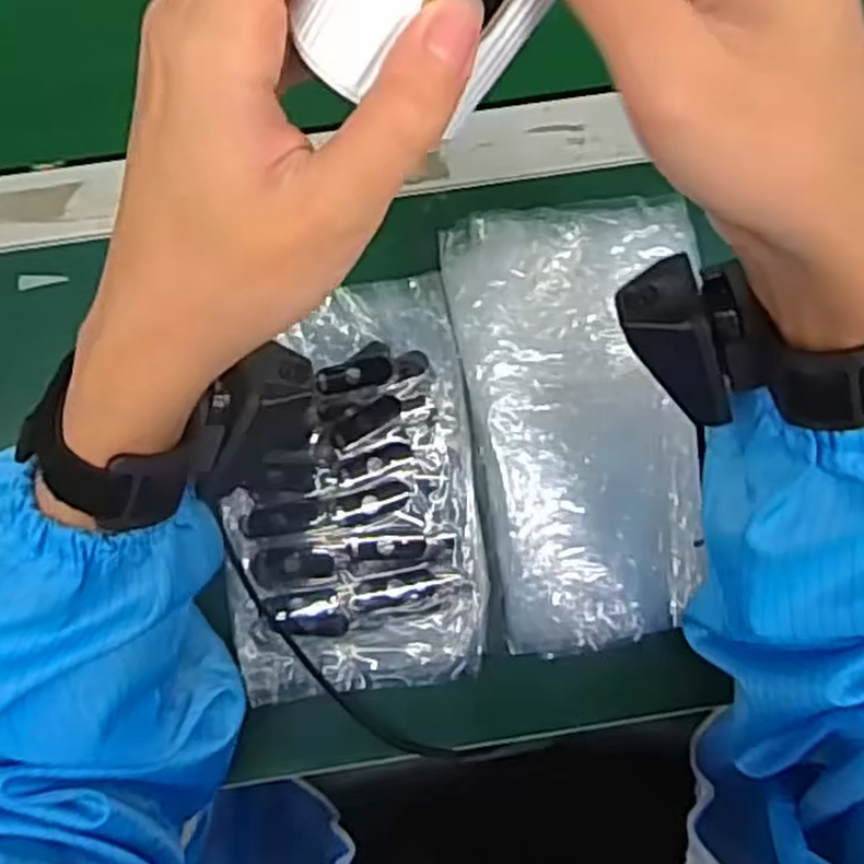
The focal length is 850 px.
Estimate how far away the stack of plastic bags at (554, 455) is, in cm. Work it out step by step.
Edge pixels: (562, 205), (609, 647)
Actual size ≈ 22.8 cm
Apparent size = √((609 - 562)² + (647 - 205)²) = 444 px
Depth = focal length · actual size / apparent size = 850 · 22.8 / 444 = 43.6 cm
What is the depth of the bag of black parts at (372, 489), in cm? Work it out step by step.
Edge pixels: (338, 288), (386, 688)
Actual size ≈ 21.0 cm
Apparent size = √((386 - 338)² + (688 - 288)²) = 403 px
Depth = focal length · actual size / apparent size = 850 · 21.0 / 403 = 44.3 cm
